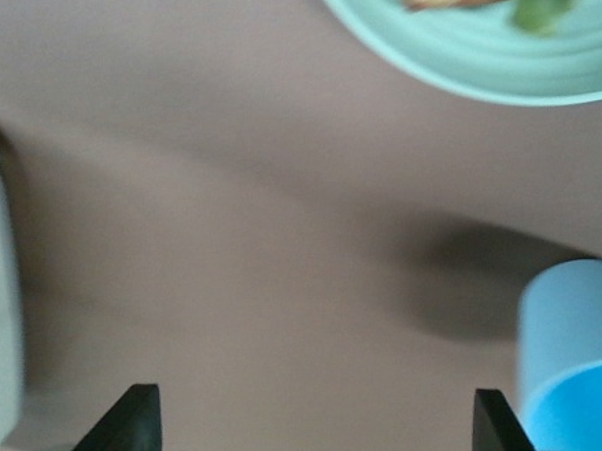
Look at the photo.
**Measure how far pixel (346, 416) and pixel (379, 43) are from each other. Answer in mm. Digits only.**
240

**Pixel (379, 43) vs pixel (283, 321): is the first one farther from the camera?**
nope

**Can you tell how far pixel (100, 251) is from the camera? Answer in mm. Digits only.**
316

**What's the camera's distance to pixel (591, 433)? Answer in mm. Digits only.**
237

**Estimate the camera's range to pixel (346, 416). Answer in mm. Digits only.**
342

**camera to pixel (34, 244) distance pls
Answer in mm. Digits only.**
324

